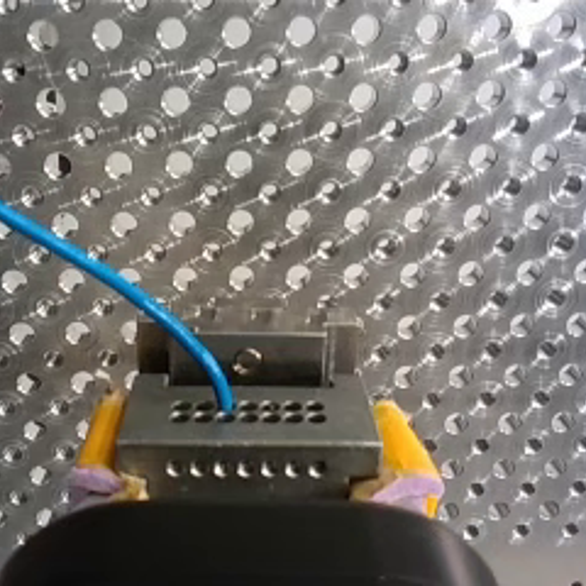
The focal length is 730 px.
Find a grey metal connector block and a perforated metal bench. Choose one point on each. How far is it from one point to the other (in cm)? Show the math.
Grey metal connector block: at (245, 433), depth ≈ 11.5 cm
Perforated metal bench: at (511, 220), depth ≈ 25.1 cm
Offset across the image ≈ 10.4 cm
Depth offset = 25.1 - 11.5 = 13.6 cm
Distance = sqrt(offset across the image^2 + depth offset^2) = sqrt(10.4^2 + 13.6^2) = 17.1 cm
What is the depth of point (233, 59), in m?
0.23
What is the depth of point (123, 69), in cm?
23.2
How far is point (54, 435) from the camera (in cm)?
28.1
